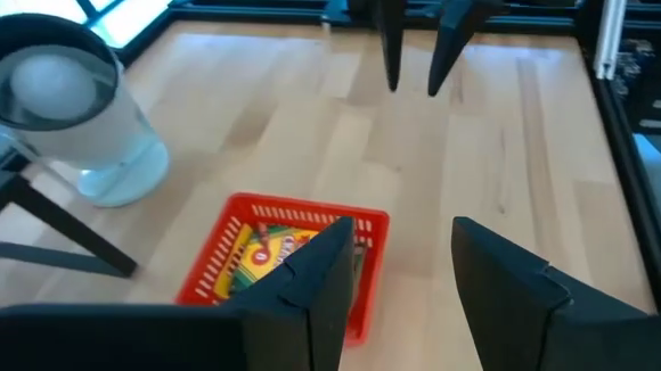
<question>Is the red basket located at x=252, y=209 less than 0.1 m from where the fingers end? Return JSON.</question>
<answer>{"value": false}</answer>
